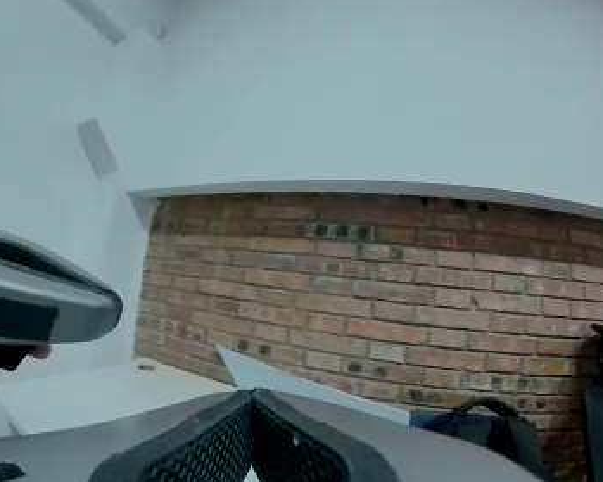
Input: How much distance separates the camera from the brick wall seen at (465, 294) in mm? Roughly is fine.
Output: 704 mm
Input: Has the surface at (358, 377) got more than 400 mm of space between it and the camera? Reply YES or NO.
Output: YES
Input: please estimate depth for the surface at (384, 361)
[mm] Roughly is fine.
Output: 704 mm
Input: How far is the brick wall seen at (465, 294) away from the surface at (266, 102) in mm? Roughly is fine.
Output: 838 mm
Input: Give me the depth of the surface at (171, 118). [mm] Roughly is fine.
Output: 890 mm
